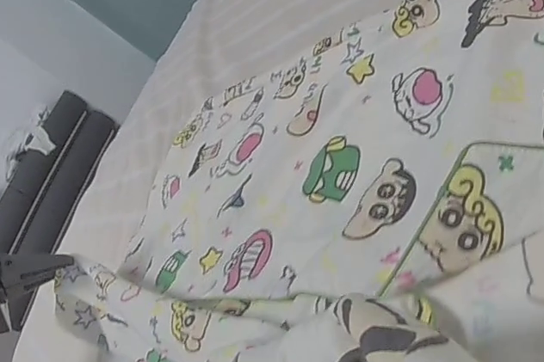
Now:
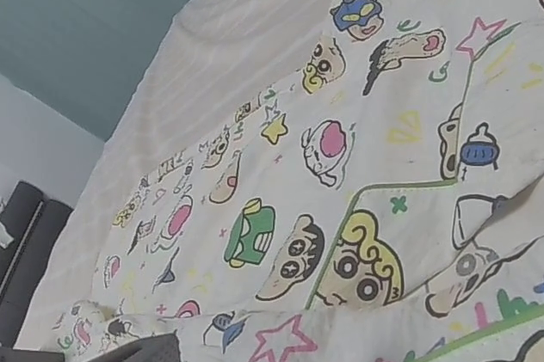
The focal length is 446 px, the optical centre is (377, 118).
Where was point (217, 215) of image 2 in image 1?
[293, 147]
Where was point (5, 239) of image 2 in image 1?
[48, 146]
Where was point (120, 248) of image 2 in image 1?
[180, 169]
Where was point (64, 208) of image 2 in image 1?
[109, 120]
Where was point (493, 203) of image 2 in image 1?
out of view
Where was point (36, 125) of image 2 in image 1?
[85, 37]
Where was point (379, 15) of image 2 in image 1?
out of view
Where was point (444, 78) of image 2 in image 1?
out of view
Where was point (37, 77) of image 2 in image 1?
out of view
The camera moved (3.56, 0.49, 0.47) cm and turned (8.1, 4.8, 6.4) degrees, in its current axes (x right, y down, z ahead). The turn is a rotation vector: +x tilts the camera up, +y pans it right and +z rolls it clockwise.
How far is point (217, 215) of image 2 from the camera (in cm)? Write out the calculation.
Same point in image 1: (293, 147)
Lens distortion: too large to triangulate
Depth by eye ≈ 32.7 cm
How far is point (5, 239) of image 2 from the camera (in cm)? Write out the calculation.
Same point in image 1: (48, 146)
Lens distortion: too large to triangulate
Depth by eye ≈ 170.6 cm
